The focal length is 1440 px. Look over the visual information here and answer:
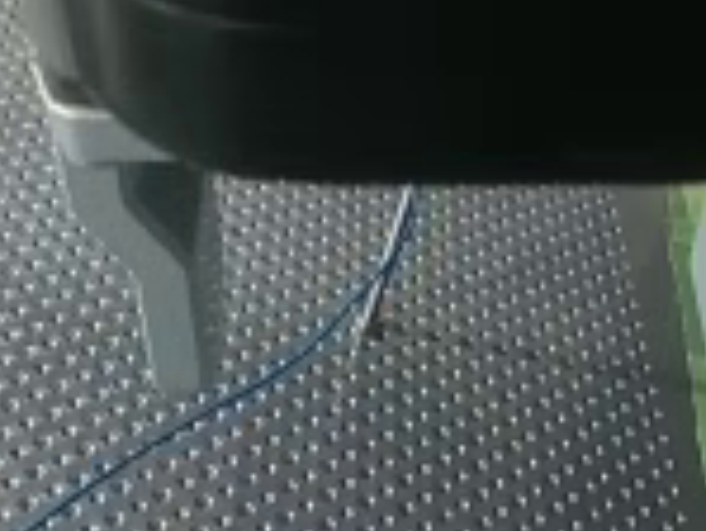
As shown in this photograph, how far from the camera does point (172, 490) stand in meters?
0.684

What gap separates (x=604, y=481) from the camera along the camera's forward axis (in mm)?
765

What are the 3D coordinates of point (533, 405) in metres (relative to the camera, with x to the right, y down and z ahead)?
(0.100, 0.078, 0.798)

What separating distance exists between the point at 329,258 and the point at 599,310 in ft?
0.562

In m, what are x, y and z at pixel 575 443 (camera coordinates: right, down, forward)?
(0.122, 0.097, 0.782)

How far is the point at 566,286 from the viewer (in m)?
0.896

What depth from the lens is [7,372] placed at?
719 mm

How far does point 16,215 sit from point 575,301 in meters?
0.339

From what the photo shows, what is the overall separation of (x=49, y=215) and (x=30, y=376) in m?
0.137

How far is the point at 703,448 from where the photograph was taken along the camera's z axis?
2.649 ft

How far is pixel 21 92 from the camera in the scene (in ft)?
3.010

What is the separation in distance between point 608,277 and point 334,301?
19.6cm

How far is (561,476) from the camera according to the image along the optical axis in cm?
75.9

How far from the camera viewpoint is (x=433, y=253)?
2.917 feet

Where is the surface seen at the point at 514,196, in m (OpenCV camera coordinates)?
(0.108, -0.046, 0.963)

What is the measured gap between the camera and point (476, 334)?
32.95 inches
